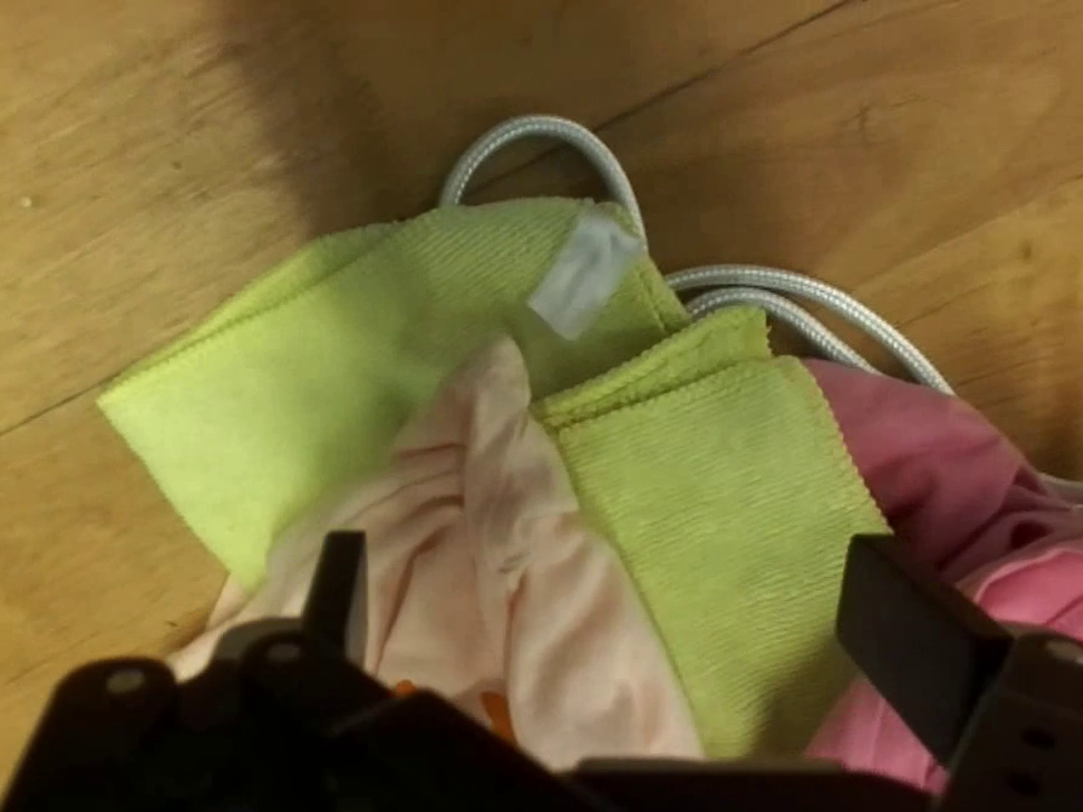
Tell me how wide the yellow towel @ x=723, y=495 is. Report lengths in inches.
Approx. 2.5 in
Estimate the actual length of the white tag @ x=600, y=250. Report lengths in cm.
Approx. 3.2 cm
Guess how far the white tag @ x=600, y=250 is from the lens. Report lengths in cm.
Approx. 23.5 cm
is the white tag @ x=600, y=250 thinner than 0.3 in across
Nope
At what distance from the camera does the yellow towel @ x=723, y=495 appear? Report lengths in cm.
Approx. 23.1 cm
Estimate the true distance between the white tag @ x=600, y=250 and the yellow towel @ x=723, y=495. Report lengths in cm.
Approx. 7.2 cm
